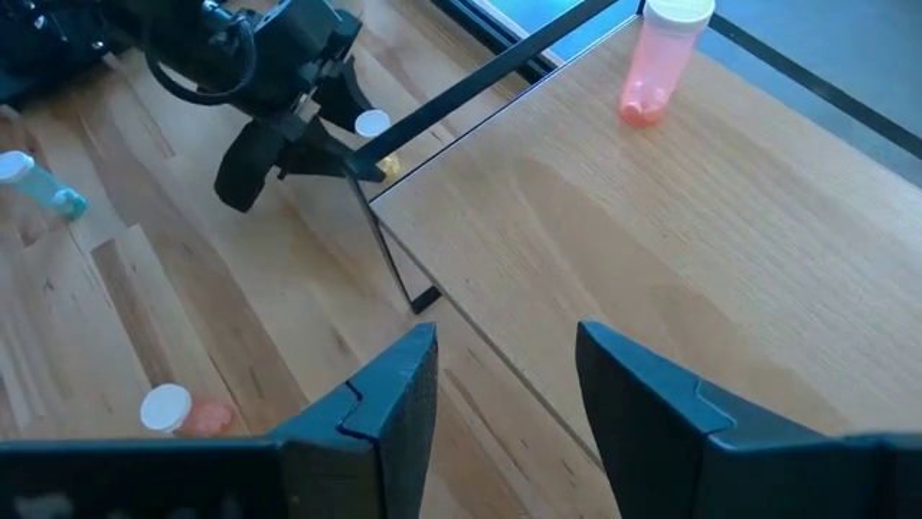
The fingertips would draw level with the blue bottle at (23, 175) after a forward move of 266 millimetres.
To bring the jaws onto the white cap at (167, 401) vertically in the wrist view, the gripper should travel 119 millimetres down.
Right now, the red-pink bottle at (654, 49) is 158 millimetres from the gripper tips.
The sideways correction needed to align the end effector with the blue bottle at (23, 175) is 362 millimetres to the left.
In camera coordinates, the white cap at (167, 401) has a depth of 274 millimetres.
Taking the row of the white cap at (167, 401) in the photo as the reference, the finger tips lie above it.
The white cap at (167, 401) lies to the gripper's left.
